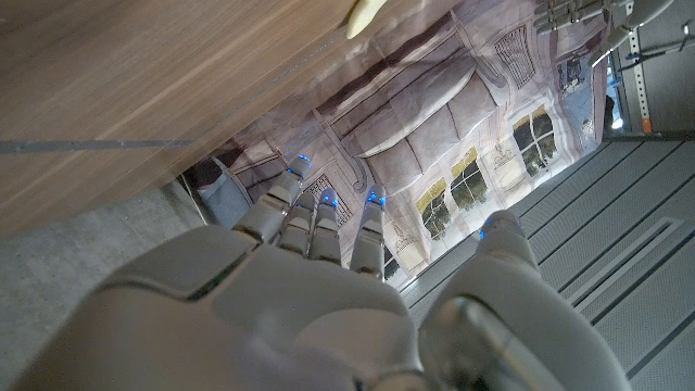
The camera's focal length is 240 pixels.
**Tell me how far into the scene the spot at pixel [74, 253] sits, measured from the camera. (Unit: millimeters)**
430mm

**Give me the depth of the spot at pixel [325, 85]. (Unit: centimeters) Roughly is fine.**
78cm

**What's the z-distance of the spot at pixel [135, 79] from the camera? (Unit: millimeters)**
219mm

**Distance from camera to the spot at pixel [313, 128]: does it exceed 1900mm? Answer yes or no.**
no

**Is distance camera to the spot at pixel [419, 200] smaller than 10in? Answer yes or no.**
no

